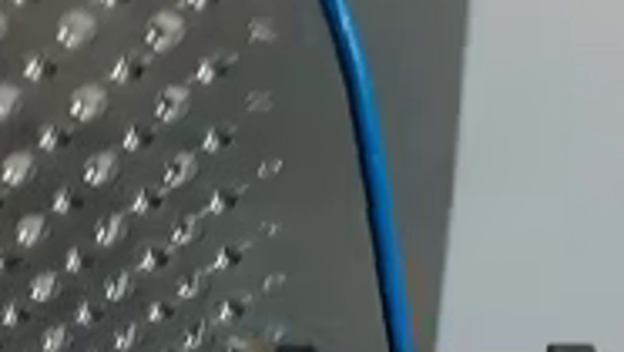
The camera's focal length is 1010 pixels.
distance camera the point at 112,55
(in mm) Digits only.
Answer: 250
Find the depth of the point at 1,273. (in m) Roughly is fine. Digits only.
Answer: 0.28
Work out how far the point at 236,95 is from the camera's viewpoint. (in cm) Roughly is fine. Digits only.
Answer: 26
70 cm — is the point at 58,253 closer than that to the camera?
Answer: Yes.
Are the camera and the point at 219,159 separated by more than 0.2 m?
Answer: Yes.
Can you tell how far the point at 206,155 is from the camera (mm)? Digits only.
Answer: 265
